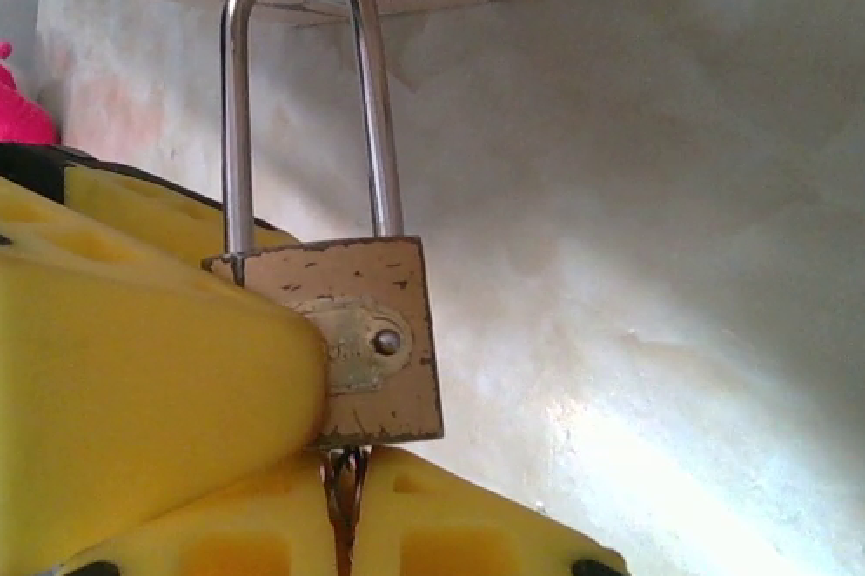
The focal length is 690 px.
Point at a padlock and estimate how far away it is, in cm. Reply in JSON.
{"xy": [359, 288], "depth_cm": 8.6}
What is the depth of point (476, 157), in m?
0.15
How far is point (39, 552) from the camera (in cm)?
6.6
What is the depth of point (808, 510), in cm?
9.7
